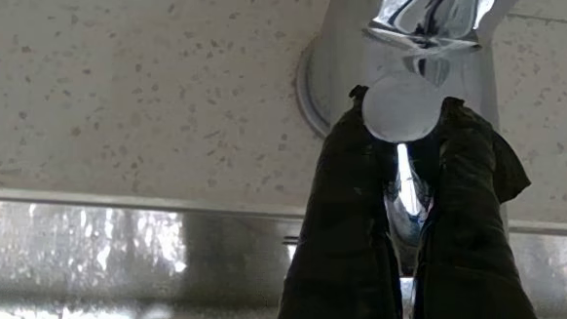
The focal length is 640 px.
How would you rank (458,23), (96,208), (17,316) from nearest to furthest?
(458,23), (96,208), (17,316)

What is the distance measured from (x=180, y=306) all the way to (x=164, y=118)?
7.63 inches

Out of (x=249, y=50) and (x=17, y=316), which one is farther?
(x=17, y=316)

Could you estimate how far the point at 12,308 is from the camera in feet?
1.26

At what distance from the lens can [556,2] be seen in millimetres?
263

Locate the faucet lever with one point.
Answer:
(399,110)

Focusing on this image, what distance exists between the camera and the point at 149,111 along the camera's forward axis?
9.34 inches

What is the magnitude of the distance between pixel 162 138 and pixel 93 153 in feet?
0.08

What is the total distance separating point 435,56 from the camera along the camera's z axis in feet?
0.56

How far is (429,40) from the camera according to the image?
0.17m

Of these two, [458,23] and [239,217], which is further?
[239,217]

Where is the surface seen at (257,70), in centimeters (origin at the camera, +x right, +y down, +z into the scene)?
(-0.9, -3.4, 24.6)

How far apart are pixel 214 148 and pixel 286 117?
0.03 meters

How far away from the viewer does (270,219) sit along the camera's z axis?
0.24 metres

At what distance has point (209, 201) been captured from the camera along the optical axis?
0.23m

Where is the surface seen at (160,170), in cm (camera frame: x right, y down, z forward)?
(-4.3, 0.4, 23.1)

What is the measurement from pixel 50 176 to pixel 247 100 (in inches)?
2.92

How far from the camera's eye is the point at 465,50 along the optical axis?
171 millimetres
